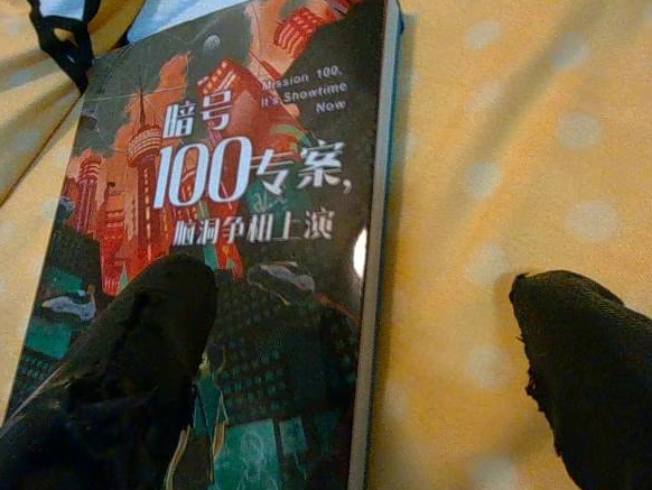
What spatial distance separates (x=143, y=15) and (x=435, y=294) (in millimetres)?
227

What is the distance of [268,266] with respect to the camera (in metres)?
0.140

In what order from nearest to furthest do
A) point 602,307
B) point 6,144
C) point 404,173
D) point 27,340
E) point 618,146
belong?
point 602,307 → point 618,146 → point 404,173 → point 27,340 → point 6,144

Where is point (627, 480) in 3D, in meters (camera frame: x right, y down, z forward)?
(0.042, 0.033, 0.063)

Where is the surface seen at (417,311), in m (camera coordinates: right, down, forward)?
(0.026, 0.019, 0.131)

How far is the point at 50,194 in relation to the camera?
246 millimetres

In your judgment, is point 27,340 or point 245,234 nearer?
point 245,234

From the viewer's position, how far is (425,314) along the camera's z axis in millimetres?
130

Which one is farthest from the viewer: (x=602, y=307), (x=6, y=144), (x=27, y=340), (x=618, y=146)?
(x=6, y=144)

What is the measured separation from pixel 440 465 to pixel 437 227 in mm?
65

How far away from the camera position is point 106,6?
0.240m

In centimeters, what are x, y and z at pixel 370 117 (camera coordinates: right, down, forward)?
(1.3, -3.8, 13.3)

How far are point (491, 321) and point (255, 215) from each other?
0.256 ft

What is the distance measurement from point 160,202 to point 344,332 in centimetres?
9.6

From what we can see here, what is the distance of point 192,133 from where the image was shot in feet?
0.574

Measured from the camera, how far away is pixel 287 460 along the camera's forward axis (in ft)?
0.396

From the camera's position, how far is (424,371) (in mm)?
126

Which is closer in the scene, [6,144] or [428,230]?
[428,230]

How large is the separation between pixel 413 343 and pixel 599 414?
6.2 cm

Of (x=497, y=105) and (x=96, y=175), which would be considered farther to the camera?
(x=96, y=175)

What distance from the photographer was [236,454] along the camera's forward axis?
0.130 metres

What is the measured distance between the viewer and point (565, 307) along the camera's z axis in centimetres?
8.3

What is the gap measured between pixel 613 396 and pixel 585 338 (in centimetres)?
1.1
